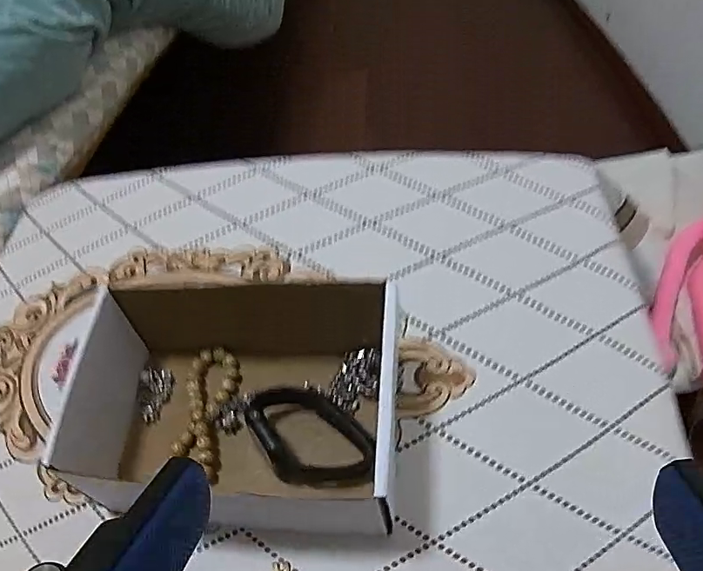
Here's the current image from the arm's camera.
Measured in 3D, the distance from point 519,451 to point 199,547 is 19.4 cm.
From the camera's viewpoint, the closer of point 234,375 and point 199,547 is point 199,547.
The z-distance from the camera to point 519,451 is 28.8 cm.
The distance separating point 605,193 and point 268,166 is roughly 30.0 cm.
When point 206,463 and point 268,166 are compared by distance to the camera, the closer is point 206,463.
Point 631,318 appears at a camera distance of 33.5 cm.
The range from the camera to point 605,193 is 42.3 cm.
